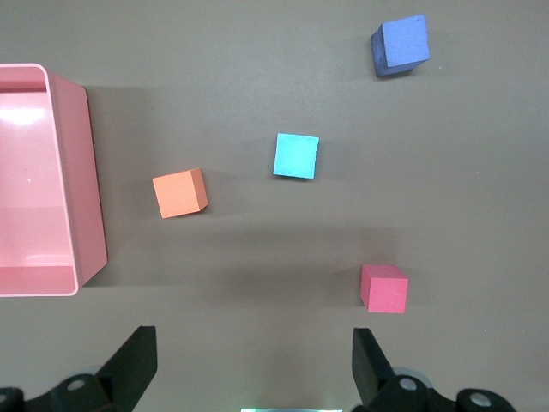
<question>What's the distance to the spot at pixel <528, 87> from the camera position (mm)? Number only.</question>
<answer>515</answer>
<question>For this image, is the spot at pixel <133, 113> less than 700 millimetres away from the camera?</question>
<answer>Yes</answer>
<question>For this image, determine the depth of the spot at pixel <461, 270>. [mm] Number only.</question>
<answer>574</answer>
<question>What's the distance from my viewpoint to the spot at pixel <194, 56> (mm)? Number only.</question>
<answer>513</answer>
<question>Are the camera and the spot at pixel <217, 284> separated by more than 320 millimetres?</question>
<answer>Yes</answer>
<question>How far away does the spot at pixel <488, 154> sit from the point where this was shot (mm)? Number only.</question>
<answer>536</answer>
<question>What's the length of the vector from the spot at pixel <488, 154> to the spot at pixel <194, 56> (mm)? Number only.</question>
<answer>496</answer>
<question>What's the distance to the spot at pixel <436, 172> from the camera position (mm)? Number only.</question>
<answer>542</answer>
